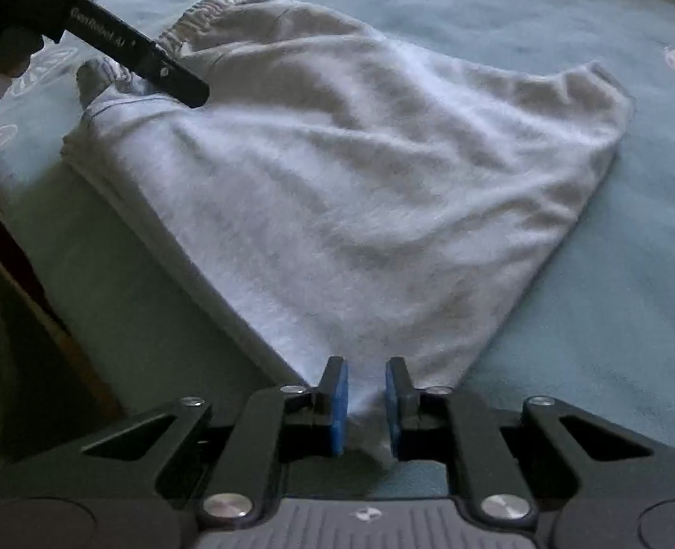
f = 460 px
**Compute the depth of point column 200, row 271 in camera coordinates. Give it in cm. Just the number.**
19

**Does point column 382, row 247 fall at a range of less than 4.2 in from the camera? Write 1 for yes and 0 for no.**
0

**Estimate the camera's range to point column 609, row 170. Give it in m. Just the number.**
0.24

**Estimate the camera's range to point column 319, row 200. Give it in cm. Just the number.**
21

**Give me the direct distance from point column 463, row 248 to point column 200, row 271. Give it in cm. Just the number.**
11

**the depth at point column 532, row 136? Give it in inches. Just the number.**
9

